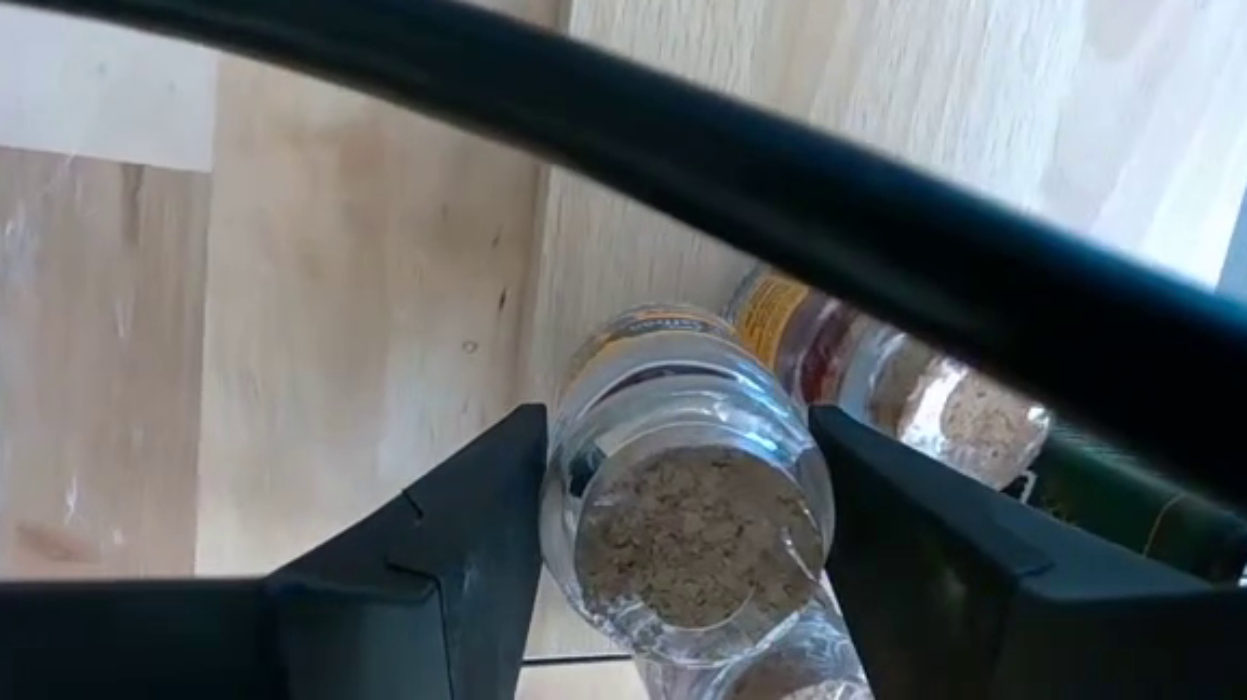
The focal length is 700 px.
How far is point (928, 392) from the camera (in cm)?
11.3
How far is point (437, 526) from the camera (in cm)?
6.7
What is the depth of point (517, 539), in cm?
8.2
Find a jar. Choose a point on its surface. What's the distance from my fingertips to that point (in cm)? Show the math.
Where the fingertips would meet: at (683, 434), depth: about 10.9 cm
Jar: at (684, 513), depth: about 8.2 cm
Forward = object depth - fingertip depth = 8.2 - 10.9 = -2.7 cm
Right of the fingertips: about -0.2 cm
Down from the fingertips: about 0.5 cm
Distance = sqrt(forward^2 + right^2 + down^2) = sqrt((-2.7)^2 + (-0.2)^2 + 0.5^2) = 2.8 cm
